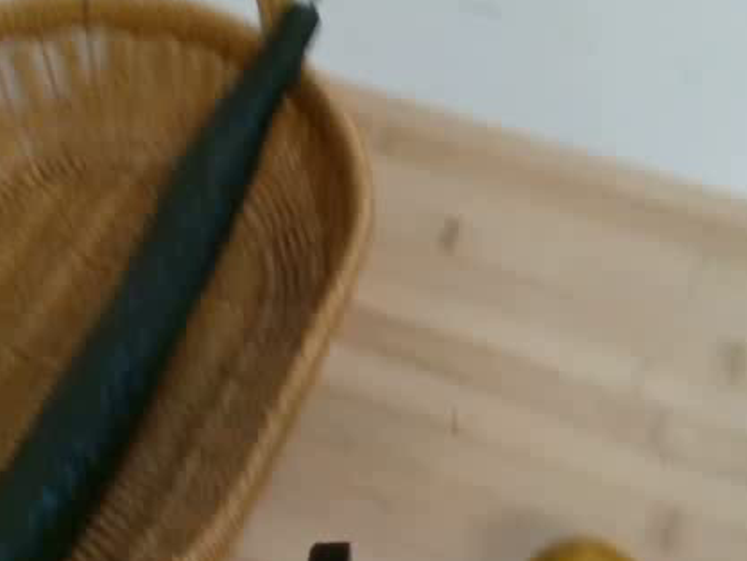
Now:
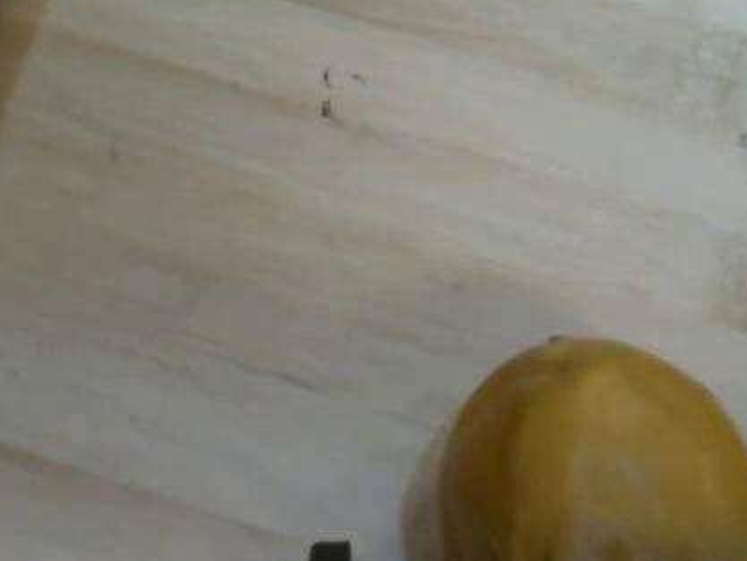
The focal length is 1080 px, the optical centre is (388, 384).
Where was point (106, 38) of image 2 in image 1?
[345, 387]
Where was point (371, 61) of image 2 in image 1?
[476, 405]
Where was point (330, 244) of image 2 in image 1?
[454, 493]
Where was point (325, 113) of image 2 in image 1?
[453, 430]
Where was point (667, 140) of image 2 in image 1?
[624, 452]
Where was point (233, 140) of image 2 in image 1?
[407, 440]
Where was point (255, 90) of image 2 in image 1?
[418, 416]
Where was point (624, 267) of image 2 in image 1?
[602, 514]
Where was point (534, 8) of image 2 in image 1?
[558, 383]
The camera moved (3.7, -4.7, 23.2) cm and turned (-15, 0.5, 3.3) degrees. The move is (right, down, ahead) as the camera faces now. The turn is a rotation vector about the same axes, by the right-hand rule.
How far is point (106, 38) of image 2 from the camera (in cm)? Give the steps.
Match in image 1: (345, 387)
Lens distortion: small
With the camera's turn undone = (345, 387) rotated by (15, -0.5, -3.3) degrees = (326, 101)
Parallax in x = 326 - 106 = 220 px
Pixels from centre = 326 - 388 = -62 px
Depth = (focal length * move right - pixels from centre * move ahead) / parallax = (1080 * 3.7 - (-62) * 23.2) / 220 = (3996 - (-1438.4)) / 220 = 5434.4 / 220 = 24.7 cm
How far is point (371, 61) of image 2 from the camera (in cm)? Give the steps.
Match in image 1: (476, 405)
Lens distortion: small
With the camera's turn undone = (476, 405) rotated by (15, -0.5, -3.3) degrees = (462, 112)
Parallax in x = 462 - 371 = 91 px
Pixels from centre = 462 - 388 = 74 px
Depth = (focal length * move right - pixels from centre * move ahead) / parallax = (1080 * 3.7 - 74 * 23.2) / 91 = (3996 - 1716.8) / 91 = 2279.2 / 91 = 25.0 cm
